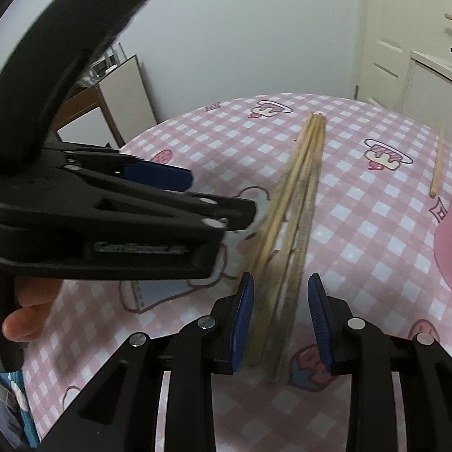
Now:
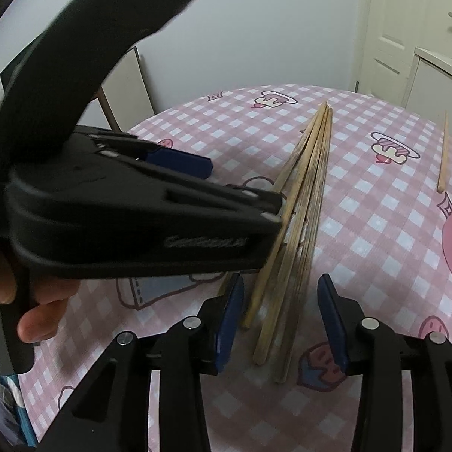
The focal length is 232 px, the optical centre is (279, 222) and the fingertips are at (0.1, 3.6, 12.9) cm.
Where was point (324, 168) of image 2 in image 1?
[316, 177]
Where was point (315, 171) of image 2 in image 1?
[307, 180]
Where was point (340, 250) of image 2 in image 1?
[331, 256]
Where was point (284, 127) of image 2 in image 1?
[279, 137]
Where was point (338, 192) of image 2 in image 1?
[329, 200]
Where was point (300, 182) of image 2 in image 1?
[292, 191]
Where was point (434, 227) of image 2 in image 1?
[426, 232]
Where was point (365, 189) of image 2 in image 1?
[357, 196]
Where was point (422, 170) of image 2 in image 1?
[415, 176]
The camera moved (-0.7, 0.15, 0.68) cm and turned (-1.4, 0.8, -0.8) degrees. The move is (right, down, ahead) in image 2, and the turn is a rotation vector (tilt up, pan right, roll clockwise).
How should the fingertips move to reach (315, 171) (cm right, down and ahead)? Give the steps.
In image 1: (307, 180)
Lens distortion: small
With the camera's turn undone = (307, 180) rotated by (1.4, -0.8, 0.8) degrees = (304, 175)
Shift in x = 304 - 315 = -11 px
Pixels from centre = 304 - 279 = 25 px
Depth = (focal length · move right - pixels from centre · move ahead) / shift = (232 · (-0.7) - 25 · 0.68) / (-11) = (-162.4 - 17) / (-11) = -179.4 / (-11) = 16.3 cm
Right of the camera = (x - centre x) · depth / focal length = (315 - 279) · 16.3 / 232 = 2.5 cm
Down from the camera = (y - centre y) · depth / focal length = (171 - 222) · 16.3 / 232 = -3.6 cm
Offset = (right, down, depth) - fingertips = (2.5, -3.6, 16.3) - (0.1, 3.6, 12.9) = (2.4, -7.2, 3.4) cm
Between the fingers? no
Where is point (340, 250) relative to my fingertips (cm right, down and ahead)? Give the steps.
In image 1: (331, 256)
Lens distortion: too large to triangulate
Depth ≈ 13.9 cm
Right of the camera = (x - centre x) · depth / focal length = (340 - 279) · 13.9 / 232 = 3.7 cm
Down from the camera = (y - centre y) · depth / focal length = (250 - 222) · 13.9 / 232 = 1.7 cm
Offset = (right, down, depth) - fingertips = (3.7, 1.7, 13.9) - (0.1, 3.6, 12.9) = (3.6, -1.9, 1.0) cm
Between the fingers? maybe
